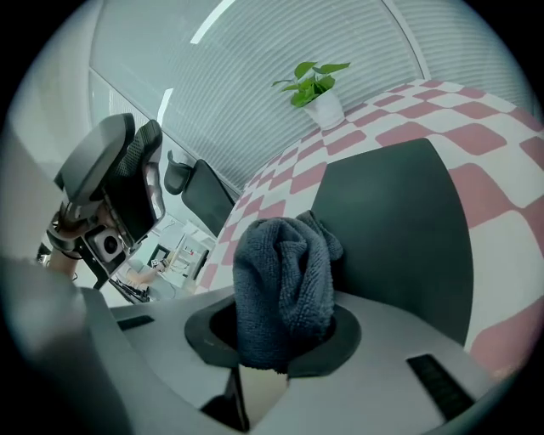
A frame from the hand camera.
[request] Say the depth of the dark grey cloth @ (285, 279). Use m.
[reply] The depth is 0.066 m.
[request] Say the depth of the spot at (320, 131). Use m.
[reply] The depth is 0.360 m.
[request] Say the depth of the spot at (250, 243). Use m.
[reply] The depth is 0.077 m.
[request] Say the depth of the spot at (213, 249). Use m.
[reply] The depth is 0.378 m.
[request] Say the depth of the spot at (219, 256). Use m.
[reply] The depth is 0.314 m.
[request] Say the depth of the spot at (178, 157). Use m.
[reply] The depth is 0.635 m.
